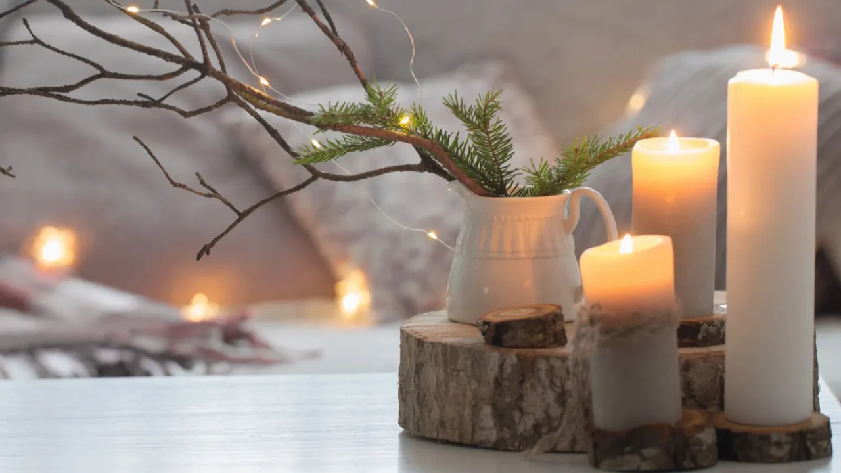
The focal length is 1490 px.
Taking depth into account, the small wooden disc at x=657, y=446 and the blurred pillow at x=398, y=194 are 1.19 m apart.
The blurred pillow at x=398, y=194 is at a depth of 2.09 m.
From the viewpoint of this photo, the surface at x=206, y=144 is 2.25 m away.
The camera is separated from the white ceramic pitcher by 1.07 m.
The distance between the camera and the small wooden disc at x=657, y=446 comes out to 0.93 m.
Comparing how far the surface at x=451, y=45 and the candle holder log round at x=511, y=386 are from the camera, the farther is the surface at x=451, y=45.
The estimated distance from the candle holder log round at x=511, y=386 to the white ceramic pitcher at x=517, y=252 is 0.12 m.
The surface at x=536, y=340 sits 1.00 m from the camera.
